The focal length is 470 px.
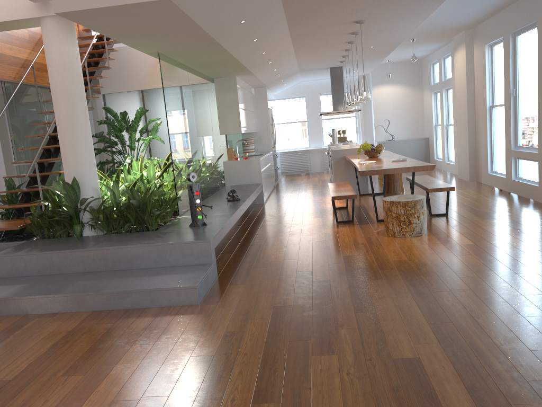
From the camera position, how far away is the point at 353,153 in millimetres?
8404

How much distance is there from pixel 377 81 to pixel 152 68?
20.2ft

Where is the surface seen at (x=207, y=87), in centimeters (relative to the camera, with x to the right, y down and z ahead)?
(-104, -190, 770)

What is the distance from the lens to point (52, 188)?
5067mm

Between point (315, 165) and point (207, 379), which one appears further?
point (315, 165)

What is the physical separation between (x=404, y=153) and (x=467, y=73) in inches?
152

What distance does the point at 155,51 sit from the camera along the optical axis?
5.28 metres

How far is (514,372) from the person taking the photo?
89.7 inches

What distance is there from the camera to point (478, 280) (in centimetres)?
357

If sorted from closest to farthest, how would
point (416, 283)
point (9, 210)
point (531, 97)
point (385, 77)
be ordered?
point (416, 283) → point (9, 210) → point (531, 97) → point (385, 77)

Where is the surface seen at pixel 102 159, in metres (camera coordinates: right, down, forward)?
(-3.27, -0.86, 9.12)

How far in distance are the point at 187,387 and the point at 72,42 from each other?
12.4ft

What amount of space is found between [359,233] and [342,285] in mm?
1797

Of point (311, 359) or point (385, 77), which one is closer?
point (311, 359)

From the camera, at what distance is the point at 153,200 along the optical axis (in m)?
5.29

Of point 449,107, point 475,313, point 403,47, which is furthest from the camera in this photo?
point 449,107

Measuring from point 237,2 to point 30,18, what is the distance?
2136 mm

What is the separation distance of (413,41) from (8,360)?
27.0 feet

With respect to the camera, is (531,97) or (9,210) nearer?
(9,210)

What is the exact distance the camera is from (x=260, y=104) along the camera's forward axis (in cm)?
1065

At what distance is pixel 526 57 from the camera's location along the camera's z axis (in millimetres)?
6476

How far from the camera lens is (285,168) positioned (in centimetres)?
1333

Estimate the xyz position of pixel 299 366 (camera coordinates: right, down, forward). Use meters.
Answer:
(0.16, 0.88, 2.53)
